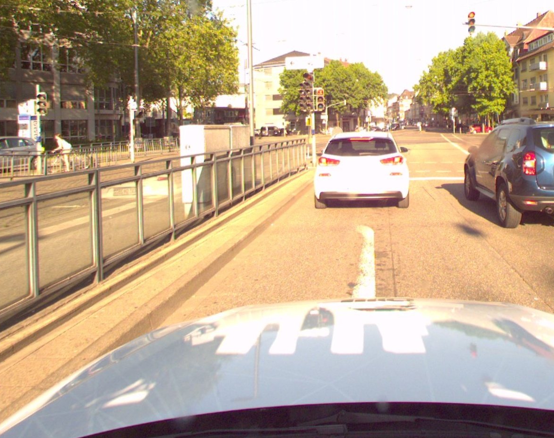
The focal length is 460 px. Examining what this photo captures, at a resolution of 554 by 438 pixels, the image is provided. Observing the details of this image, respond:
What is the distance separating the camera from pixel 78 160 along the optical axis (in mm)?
19489

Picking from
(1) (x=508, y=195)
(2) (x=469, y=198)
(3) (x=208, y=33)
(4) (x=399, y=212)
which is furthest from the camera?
(3) (x=208, y=33)

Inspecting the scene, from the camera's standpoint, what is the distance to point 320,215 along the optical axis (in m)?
8.18

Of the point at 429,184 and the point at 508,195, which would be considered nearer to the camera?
the point at 508,195

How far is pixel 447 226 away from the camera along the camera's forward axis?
673cm

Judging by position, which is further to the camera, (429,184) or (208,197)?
(429,184)

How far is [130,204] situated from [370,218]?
4.22 metres

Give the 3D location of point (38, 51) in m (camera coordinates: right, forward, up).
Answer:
(-24.90, 52.39, 17.82)

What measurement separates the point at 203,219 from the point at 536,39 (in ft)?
225

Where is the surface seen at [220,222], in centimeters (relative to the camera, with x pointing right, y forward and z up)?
(-75, 702, -2)

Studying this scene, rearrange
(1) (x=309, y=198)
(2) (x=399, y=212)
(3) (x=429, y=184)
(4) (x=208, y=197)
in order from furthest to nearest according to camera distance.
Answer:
(3) (x=429, y=184) > (1) (x=309, y=198) > (2) (x=399, y=212) > (4) (x=208, y=197)

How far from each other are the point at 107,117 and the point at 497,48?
186ft

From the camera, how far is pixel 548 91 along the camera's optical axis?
178 feet

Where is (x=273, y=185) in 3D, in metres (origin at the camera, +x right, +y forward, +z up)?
(-0.03, 10.79, 0.77)

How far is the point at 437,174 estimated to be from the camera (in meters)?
13.9

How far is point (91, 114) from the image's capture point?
57.6m

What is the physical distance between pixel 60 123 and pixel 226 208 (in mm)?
53370

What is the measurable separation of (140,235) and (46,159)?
14257 millimetres

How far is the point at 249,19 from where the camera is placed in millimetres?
9234

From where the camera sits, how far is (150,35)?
4881 centimetres

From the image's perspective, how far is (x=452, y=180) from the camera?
1217 cm

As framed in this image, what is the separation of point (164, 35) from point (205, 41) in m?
3.74

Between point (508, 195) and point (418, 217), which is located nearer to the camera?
point (508, 195)
